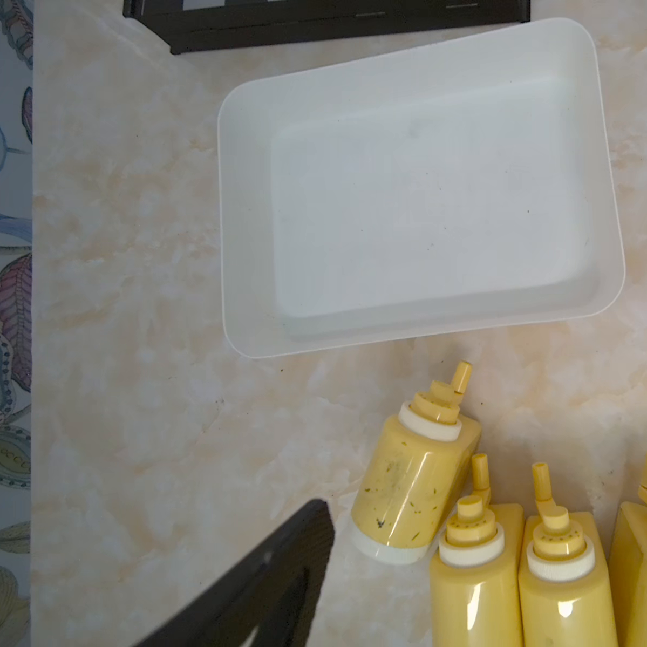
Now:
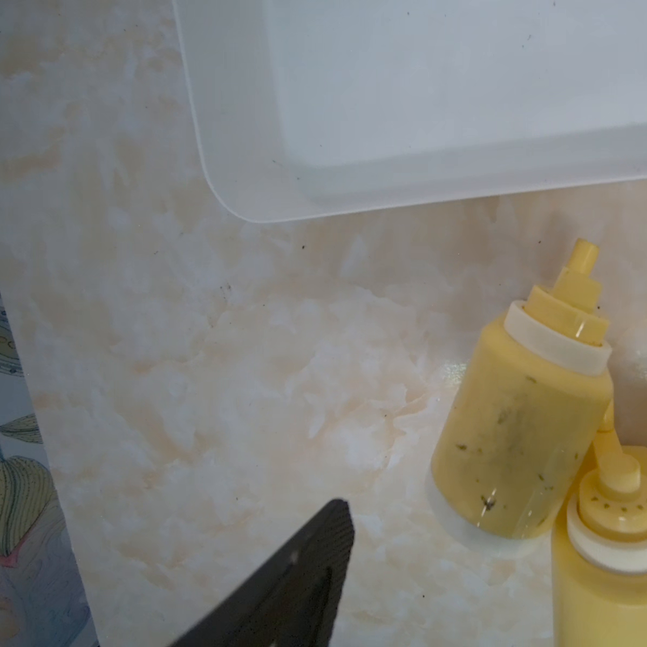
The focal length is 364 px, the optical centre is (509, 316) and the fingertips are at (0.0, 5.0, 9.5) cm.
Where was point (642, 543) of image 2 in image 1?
[479, 545]
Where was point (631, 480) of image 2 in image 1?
[474, 509]
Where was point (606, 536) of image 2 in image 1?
[457, 545]
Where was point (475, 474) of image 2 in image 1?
[374, 505]
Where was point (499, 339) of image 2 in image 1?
[391, 423]
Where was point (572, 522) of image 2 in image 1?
[441, 543]
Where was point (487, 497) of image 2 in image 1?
[379, 519]
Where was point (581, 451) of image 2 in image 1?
[439, 488]
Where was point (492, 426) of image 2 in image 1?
[383, 473]
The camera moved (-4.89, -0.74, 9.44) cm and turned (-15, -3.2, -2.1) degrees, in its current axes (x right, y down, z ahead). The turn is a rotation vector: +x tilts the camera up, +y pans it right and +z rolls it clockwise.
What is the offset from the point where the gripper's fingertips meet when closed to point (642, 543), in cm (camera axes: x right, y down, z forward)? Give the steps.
Match in image 1: (479, 545)
Lens distortion: small
Without the rotation = (479, 545) rotated by (15, 3.2, 2.1) degrees = (496, 427)
Disparity in x = 496 - 642 = -146 px
Pixels from centre = 496 - 509 = -13 px
Depth = (focal length * move right - pixels from centre * move ahead) / disparity = (364 * (-4.89) - (-13) * 9.44) / (-146) = (-1779.96 - (-122.72)) / (-146) = -1657.24 / (-146) = 11.4 cm
Right of the camera ~ 4.2 cm
Down from the camera ~ 6.7 cm
From the fingertips = (right, down, depth) - fingertips = (4.2, 6.7, 11.4) - (0.0, 5.0, 9.5) = (4.2, 1.7, 1.9) cm
Would the fingertips close on that exact spot? no
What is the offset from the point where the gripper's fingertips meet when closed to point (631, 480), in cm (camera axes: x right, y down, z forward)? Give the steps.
Match in image 1: (474, 509)
Lens distortion: small
Without the rotation = (474, 509) rotated by (15, 3.2, 2.1) degrees = (492, 398)
Disparity in x = 492 - 631 = -139 px
Pixels from centre = 492 - 509 = -17 px
Depth = (focal length * move right - pixels from centre * move ahead) / disparity = (364 * (-4.89) - (-17) * 9.44) / (-139) = (-1779.96 - (-160.48)) / (-139) = -1619.48 / (-139) = 11.7 cm
Right of the camera ~ 3.9 cm
Down from the camera ~ 5.0 cm
From the fingertips = (right, down, depth) - fingertips = (3.9, 5.0, 11.7) - (0.0, 5.0, 9.5) = (3.9, 0.0, 2.2) cm
Would the fingertips close on that exact spot? no
